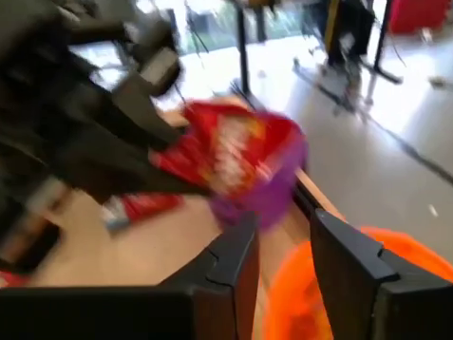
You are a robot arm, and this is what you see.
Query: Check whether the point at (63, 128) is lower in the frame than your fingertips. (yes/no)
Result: No.
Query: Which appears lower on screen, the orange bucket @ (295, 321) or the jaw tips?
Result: The orange bucket @ (295, 321) is lower in the photo.
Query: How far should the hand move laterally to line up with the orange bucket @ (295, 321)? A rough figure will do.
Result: Close to 2 cm right.
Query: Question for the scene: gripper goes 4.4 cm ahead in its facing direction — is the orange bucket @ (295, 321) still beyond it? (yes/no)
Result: Yes
